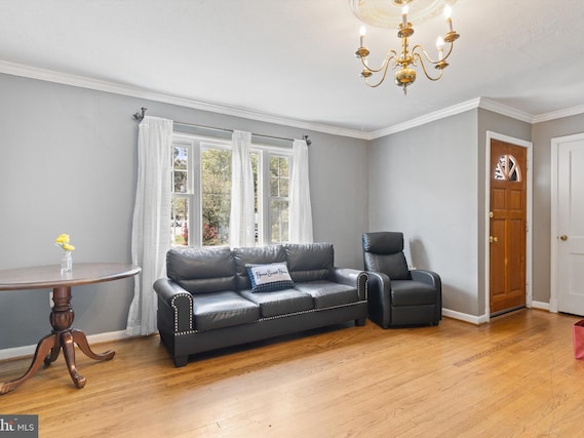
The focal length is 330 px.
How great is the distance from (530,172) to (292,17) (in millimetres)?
3904

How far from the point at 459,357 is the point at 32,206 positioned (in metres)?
4.04

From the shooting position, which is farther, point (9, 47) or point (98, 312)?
point (98, 312)

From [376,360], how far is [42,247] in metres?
3.17

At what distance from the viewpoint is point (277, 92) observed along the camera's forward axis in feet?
11.5

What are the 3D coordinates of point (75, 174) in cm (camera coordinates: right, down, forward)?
(-208, -42, 317)

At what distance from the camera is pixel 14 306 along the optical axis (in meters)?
2.92

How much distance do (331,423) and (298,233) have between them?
2661mm

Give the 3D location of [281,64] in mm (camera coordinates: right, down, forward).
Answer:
(-88, -1347, 2847)

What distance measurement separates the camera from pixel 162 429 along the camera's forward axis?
1915 millimetres

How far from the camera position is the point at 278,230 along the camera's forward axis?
4.44 m

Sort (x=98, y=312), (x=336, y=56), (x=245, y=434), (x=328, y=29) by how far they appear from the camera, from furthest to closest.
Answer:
(x=98, y=312) → (x=336, y=56) → (x=328, y=29) → (x=245, y=434)

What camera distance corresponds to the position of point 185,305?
2686 millimetres

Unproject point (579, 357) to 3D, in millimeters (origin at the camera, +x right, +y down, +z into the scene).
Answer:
(2467, 1190, 2778)

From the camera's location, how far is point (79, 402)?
2205 mm

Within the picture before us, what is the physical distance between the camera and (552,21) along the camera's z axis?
218cm

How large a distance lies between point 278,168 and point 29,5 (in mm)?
2892

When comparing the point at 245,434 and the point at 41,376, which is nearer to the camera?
the point at 245,434

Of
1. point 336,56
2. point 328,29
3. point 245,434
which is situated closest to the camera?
point 245,434

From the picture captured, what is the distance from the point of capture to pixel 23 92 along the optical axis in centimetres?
296

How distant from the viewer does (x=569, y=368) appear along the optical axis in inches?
103

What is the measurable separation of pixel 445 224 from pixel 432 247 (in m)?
0.36
